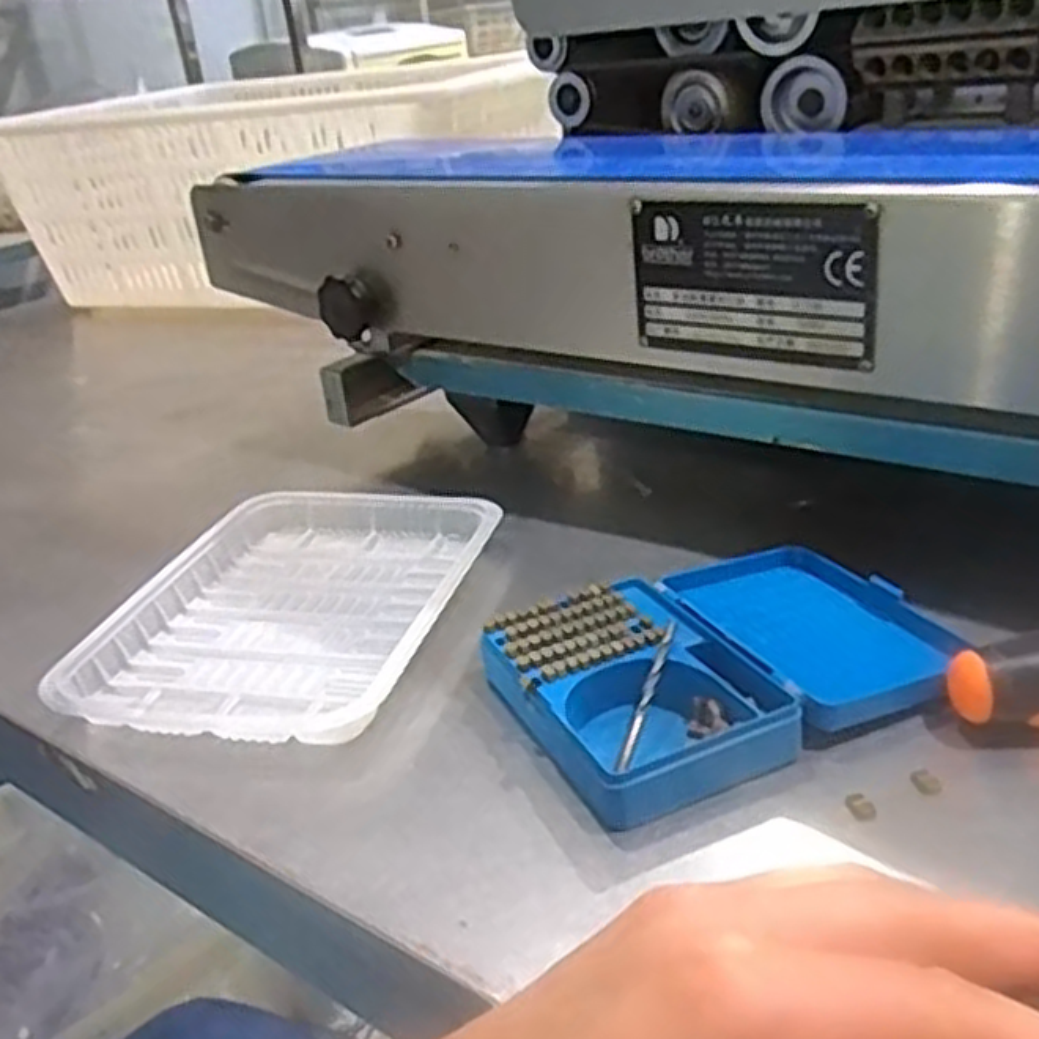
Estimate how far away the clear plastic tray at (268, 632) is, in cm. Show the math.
Edges: (38, 691), (501, 512)
Physical size ≈ 21.4 cm
Size in the image = √((501 - 38)² + (691 - 512)²) = 496 px
Focal length ≈ 1060 px
Distance from the camera = focal length · physical size / size in the image = 1060 · 21.4 / 496 = 45.7 cm
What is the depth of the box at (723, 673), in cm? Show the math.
Edges: (530, 736), (901, 589)
Physical size ≈ 14.2 cm
Size in the image = √((901 - 530)² + (736 - 589)²) = 399 px
Distance from the camera = focal length · physical size / size in the image = 1060 · 14.2 / 399 = 37.7 cm
